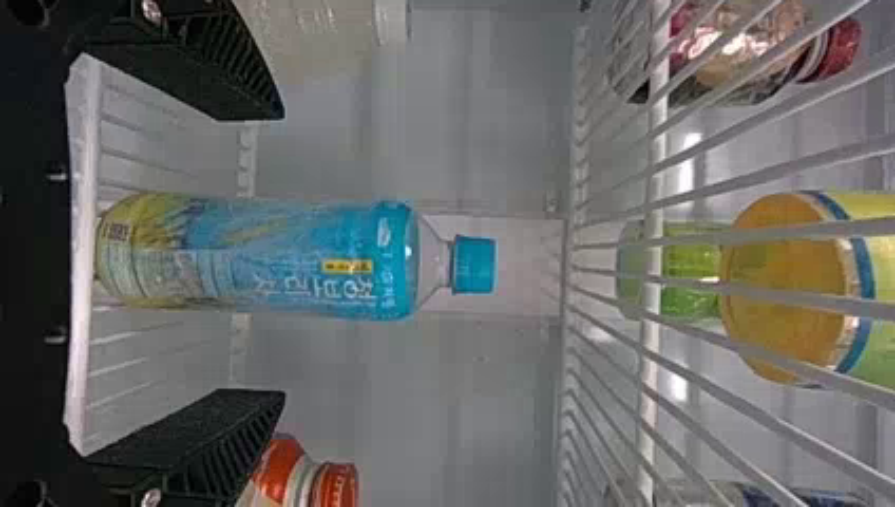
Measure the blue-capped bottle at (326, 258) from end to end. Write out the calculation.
Actual span ≈ 20.0 cm
Opposite edges: (98, 250), (494, 264)
Apparent span = √((494 - 98)² + (264 - 250)²) = 396 px
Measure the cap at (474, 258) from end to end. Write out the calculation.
Actual span ≈ 2.9 cm
Opposite edges: (474, 237), (474, 292)
Apparent span = 292 - 237 = 55 px
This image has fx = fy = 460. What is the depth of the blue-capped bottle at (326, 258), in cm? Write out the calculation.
Distance = focal length × actual span / apparent span = 460 × 20.0 / 396 = 23.2 cm
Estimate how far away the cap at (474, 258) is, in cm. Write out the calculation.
Distance = focal length × actual span / apparent span = 460 × 2.9 / 55 = 24.3 cm
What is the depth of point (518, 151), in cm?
40.1
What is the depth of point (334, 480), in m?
0.251
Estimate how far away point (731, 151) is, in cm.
40.1
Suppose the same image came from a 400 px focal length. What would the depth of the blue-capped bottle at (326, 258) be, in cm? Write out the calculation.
Distance = focal length × actual span / apparent span = 400 × 20.0 / 396 = 20.2 cm
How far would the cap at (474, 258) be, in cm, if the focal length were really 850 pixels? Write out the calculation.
Distance = focal length × actual span / apparent span = 850 × 2.9 / 55 = 44.8 cm
